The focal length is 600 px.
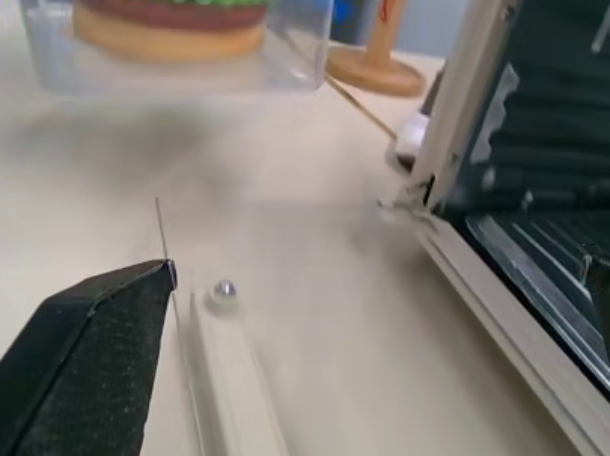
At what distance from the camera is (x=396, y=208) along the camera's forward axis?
13.29 inches

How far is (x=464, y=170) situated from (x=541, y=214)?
0.07m

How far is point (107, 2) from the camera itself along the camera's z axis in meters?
0.31

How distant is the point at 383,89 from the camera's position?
0.65 metres

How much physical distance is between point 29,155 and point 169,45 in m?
0.12

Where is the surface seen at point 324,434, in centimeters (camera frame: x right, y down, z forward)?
(0.8, 8.0, 22.9)

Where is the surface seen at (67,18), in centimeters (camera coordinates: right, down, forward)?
(-12.4, -11.0, 32.4)

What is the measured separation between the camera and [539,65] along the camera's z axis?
30.4cm

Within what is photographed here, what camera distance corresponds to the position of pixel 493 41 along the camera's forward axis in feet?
0.95

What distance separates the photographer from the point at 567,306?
0.892ft

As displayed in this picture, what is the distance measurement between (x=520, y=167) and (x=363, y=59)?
1.283 feet

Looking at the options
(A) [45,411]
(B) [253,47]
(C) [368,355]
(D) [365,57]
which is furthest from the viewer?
(D) [365,57]

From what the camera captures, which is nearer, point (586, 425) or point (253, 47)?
point (586, 425)

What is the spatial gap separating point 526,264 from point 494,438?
3.90 inches

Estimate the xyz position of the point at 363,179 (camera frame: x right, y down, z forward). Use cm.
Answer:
(4.4, -3.5, 43.6)

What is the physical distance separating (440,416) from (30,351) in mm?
211

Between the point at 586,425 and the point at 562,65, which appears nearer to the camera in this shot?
the point at 586,425

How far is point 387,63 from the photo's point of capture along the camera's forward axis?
27.53 inches

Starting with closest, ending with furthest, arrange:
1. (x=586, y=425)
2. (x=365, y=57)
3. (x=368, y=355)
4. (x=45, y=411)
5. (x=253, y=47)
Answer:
(x=45, y=411) < (x=586, y=425) < (x=368, y=355) < (x=253, y=47) < (x=365, y=57)

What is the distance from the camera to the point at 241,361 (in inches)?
9.64

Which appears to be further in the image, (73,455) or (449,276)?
(449,276)

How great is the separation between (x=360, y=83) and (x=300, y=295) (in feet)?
1.29

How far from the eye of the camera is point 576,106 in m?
0.33
